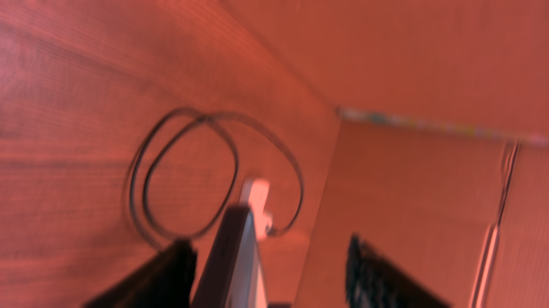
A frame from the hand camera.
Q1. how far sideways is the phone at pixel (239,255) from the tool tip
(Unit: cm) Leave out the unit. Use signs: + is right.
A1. -1.0

